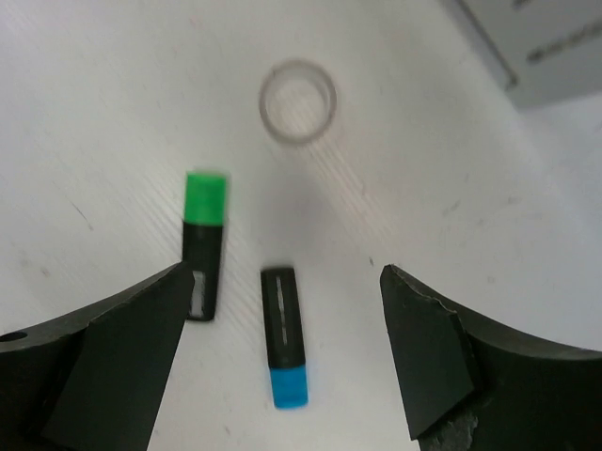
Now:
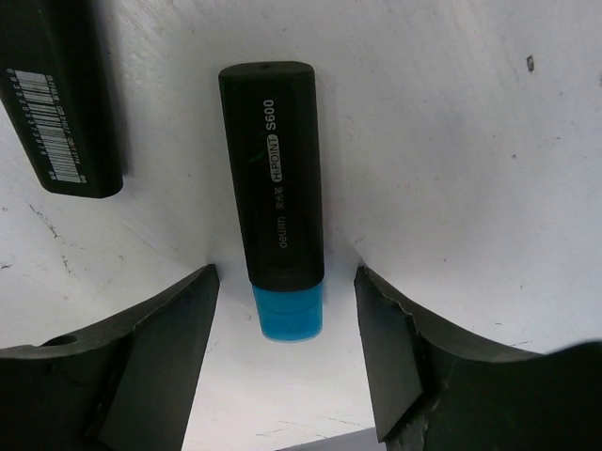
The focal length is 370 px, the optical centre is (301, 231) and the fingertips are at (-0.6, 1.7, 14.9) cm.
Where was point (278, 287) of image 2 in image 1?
[283, 366]
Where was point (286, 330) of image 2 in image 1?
[289, 398]
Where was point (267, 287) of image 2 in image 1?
[277, 366]
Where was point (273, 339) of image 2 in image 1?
[281, 409]
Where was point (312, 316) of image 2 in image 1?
[302, 387]
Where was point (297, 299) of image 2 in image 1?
[293, 374]
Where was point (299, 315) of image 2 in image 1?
[295, 386]
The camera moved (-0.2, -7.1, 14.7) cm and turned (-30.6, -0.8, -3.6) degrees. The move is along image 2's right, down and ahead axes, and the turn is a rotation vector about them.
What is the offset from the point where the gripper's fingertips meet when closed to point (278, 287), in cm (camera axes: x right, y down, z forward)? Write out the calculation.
In image 1: (283, 366)
Lens distortion: small
Without the rotation = (283, 366) rotated by (30.6, 0.8, 3.6) degrees = (287, 161)
Parallax in y = 161 - 287 = -126 px
Pixels from centre = 161 - 231 = -70 px
Depth = (focal length * move down - pixels from centre * move ahead) / parallax = (370 * (-7.1) - (-70) * 14.7) / (-126) = (-2627 - (-1029)) / (-126) = -1598 / (-126) = 12.7 cm
Right of the camera = (x - centre x) * depth / focal length = (278 - 301) * 12.7 / 370 = -0.8 cm
Down from the camera = (y - centre y) * depth / focal length = (287 - 231) * 12.7 / 370 = 1.9 cm
From the fingertips = (right, down, depth) - fingertips = (-0.8, 1.9, 12.7) - (-0.6, 1.7, 14.9) = (-0.2, 0.2, -2.2) cm
Between the fingers? maybe
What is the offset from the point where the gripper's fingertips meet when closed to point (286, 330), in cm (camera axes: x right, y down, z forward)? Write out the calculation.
In image 1: (289, 398)
Lens distortion: small
Without the rotation = (289, 398) rotated by (30.6, 0.8, 3.6) degrees = (291, 189)
Parallax in y = 189 - 330 = -141 px
Pixels from centre = 189 - 231 = -42 px
Depth = (focal length * move down - pixels from centre * move ahead) / parallax = (370 * (-7.1) - (-42) * 14.7) / (-141) = (-2627 - (-617.4)) / (-141) = -2009.6 / (-141) = 14.3 cm
Right of the camera = (x - centre x) * depth / focal length = (286 - 301) * 14.3 / 370 = -0.6 cm
Down from the camera = (y - centre y) * depth / focal length = (330 - 231) * 14.3 / 370 = 3.8 cm
From the fingertips = (right, down, depth) - fingertips = (-0.6, 3.8, 14.3) - (-0.6, 1.7, 14.9) = (0.0, 2.1, -0.6) cm
Between the fingers? yes
